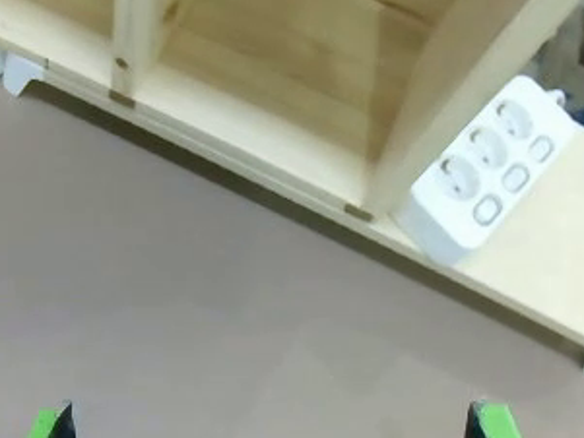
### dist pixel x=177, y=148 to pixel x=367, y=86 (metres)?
Approx. 0.158 m

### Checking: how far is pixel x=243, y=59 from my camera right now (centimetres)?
Approx. 51.8 cm

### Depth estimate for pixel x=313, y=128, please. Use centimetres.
Approx. 51.0 cm

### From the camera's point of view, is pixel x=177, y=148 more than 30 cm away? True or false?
True

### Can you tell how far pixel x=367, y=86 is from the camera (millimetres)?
Approx. 537 mm

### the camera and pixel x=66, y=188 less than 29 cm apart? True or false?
False

